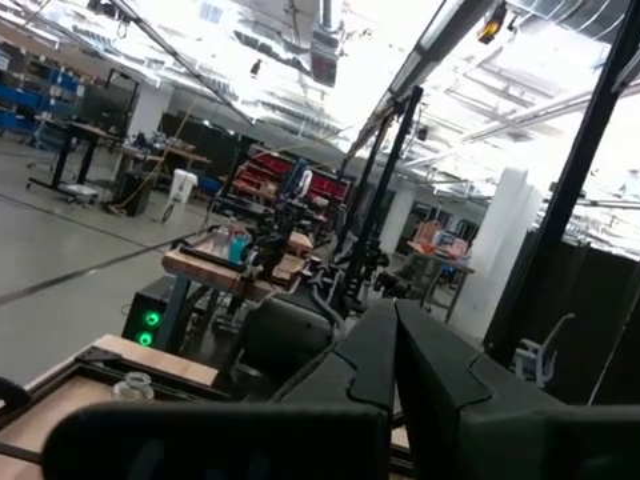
Estimate how far from the lens the surface at 91,246 is. Use m. No need to be exact. Answer in a sentence.
That's 4.2 m.
I'd like the distance from the camera to the surface at 135,80. Use m. No need to be exact. Tell me briefly.
Depth: 5.3 m.
Okay, the surface at 532,207 versus the surface at 527,398: which one's closer to the camera? Tell me briefly.
The surface at 527,398, by the look of it.
Guess how far the surface at 392,36 is from the lens. Use m. No need to be exact. Tell me briefly.
Depth: 4.0 m.
How far is the surface at 152,190 beyond the surface at 479,316 as seen from the camera in m? No need to be exact. Answer in a sentence.
I'd say 0.8 m.
The surface at 152,190 to the surface at 532,207, how far in m? No need to be exact. Tell me briefly.
Somewhere around 4.5 m.
